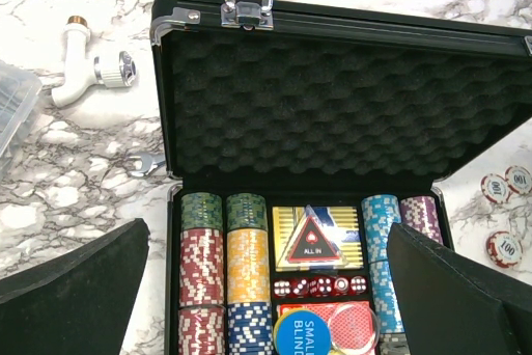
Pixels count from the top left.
Nearer to the end effector: the blue disc near [303, 340] or the white pipe fitting near [113, 71]? Answer: Checking the white pipe fitting near [113, 71] against the blue disc near [303, 340], the one nearer my gripper is the blue disc.
State the lateral offset of the small wrench near [150, 162] with respect to the gripper tips. [mm] Answer: The left-right offset of the small wrench near [150, 162] with respect to the end effector is 135 mm to the left.
How far must the end effector move forward until its tips are level with the small wrench near [150, 162] (mm)? Answer: Along where the gripper points, the separation between its tips and the small wrench near [150, 162] is 213 mm.
